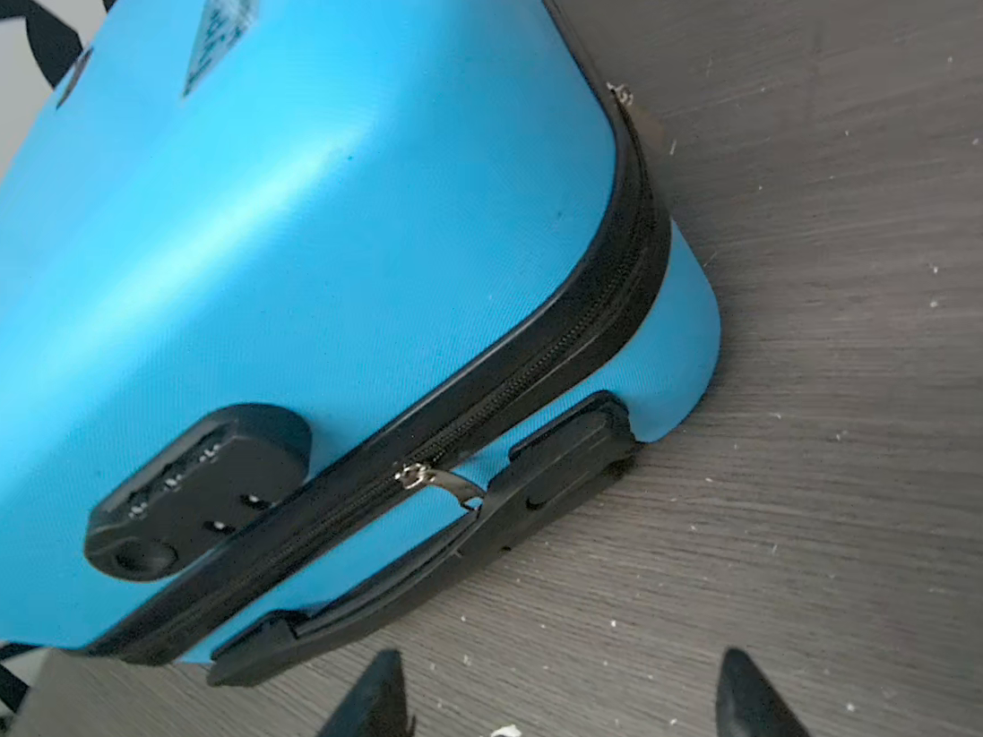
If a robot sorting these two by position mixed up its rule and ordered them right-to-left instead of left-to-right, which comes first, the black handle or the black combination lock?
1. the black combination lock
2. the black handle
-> 2
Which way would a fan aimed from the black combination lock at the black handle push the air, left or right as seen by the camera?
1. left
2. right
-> 2
